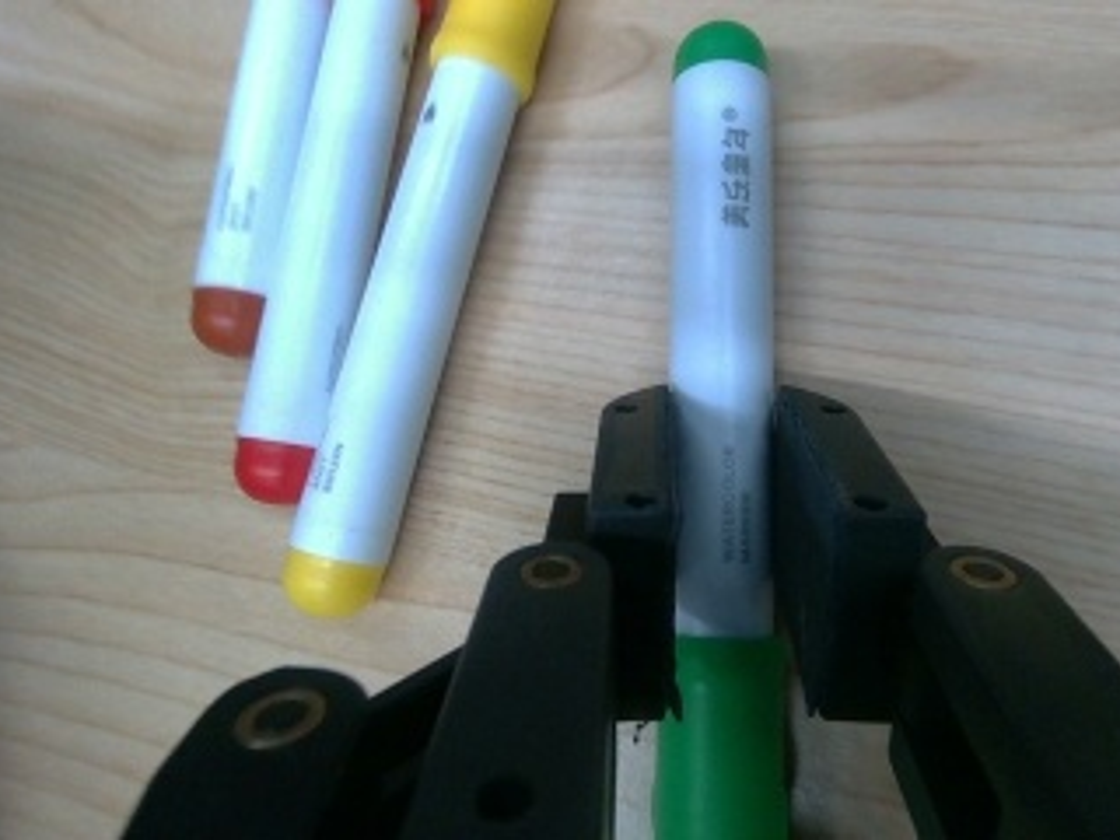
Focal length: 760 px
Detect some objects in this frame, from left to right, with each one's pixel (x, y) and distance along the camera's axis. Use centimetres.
red marker: [278, 71], 13.2 cm
red marker: [320, 260], 12.4 cm
yellow marker: [484, 54], 12.2 cm

